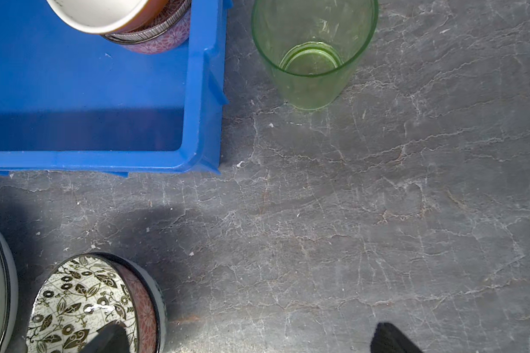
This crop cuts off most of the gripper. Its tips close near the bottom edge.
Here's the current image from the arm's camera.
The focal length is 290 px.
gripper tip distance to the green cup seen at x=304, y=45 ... 26 cm
